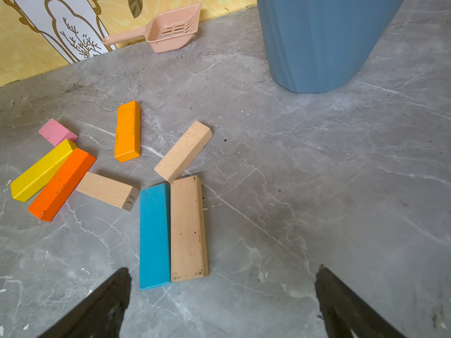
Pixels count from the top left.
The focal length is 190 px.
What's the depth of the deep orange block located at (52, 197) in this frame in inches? Roughly 9.0 inches.
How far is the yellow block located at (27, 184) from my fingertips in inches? Roughly 11.7 inches.
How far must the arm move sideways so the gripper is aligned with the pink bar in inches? 10.0 inches to the left.
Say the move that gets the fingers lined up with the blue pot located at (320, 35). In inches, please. 3.4 inches to the right, then 4.4 inches up.
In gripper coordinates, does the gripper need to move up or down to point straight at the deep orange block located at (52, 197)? Down.
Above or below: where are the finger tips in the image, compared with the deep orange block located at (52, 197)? Below.
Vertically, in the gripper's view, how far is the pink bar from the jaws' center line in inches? 0.2 inches up.
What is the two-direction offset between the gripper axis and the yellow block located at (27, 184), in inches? 10.0 inches to the left, then 1.6 inches down.
